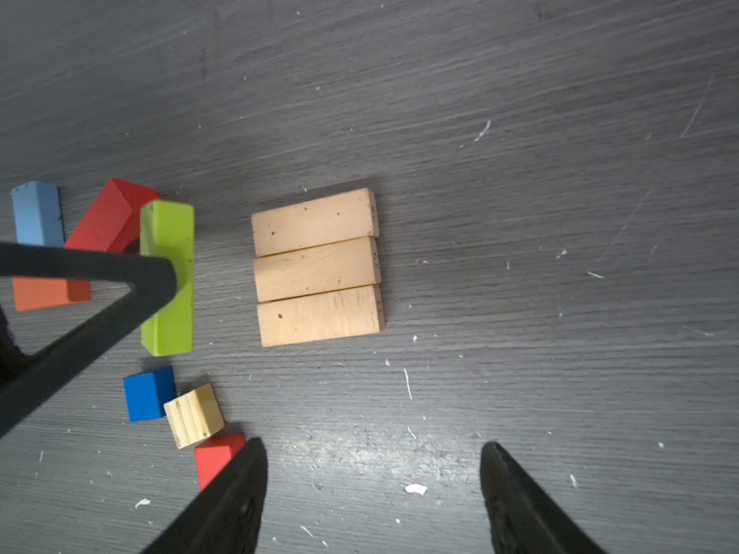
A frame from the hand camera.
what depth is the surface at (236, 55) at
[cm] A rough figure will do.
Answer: The depth is 20cm.
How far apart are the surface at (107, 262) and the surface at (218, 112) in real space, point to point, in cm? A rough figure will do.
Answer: approx 14cm
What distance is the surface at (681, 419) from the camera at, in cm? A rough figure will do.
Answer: 14cm from the camera.
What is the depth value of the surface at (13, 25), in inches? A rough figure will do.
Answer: I'd say 10in.
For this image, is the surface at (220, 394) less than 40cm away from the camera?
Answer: Yes.
